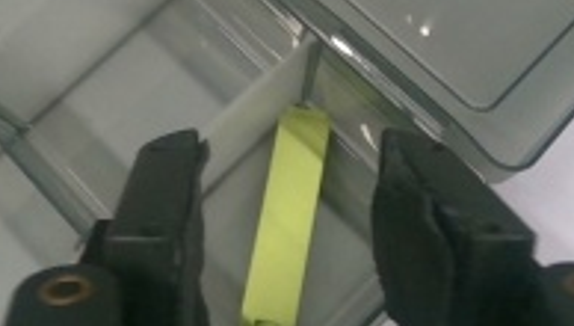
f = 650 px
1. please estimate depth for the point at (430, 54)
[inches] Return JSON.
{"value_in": 6.9}
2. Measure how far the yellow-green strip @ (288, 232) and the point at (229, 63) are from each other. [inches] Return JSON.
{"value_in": 2.0}
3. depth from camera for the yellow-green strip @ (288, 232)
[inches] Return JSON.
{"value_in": 6.1}
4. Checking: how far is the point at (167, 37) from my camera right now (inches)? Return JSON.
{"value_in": 7.0}
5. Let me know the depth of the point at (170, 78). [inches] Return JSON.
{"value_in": 7.0}
